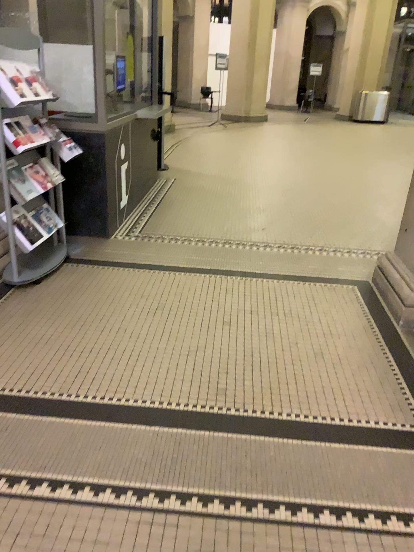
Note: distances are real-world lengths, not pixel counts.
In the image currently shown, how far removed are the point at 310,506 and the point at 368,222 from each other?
12.1 feet

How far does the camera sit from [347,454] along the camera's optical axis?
1.91 meters

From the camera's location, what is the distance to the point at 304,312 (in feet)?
10.0

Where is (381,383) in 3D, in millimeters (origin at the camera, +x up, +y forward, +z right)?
(-590, 2369, 909)

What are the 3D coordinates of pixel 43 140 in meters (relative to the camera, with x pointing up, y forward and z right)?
(0.87, 3.08, -1.10)

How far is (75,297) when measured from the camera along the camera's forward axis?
3.06 m

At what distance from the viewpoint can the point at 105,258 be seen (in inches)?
146

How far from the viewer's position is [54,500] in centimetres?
164

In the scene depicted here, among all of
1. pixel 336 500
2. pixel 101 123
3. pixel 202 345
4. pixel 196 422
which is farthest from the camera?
pixel 101 123

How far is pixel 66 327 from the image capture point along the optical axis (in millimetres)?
2719

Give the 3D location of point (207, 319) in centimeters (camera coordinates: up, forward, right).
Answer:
(-31, 289, 1)

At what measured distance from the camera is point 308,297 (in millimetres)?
3258

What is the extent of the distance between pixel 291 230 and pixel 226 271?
4.17 ft

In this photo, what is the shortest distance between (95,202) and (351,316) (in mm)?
2392

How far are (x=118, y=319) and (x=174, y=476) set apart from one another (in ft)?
4.09

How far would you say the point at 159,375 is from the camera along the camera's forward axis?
236cm

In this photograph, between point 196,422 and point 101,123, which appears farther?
point 101,123

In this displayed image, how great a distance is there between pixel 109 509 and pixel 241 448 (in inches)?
23.0

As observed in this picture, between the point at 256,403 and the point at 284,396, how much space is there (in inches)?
6.1

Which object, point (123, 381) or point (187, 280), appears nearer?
point (123, 381)

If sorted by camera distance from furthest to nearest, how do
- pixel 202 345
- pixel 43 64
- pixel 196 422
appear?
pixel 43 64 → pixel 202 345 → pixel 196 422

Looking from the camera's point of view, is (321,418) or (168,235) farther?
(168,235)

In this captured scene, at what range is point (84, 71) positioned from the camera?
3658 millimetres
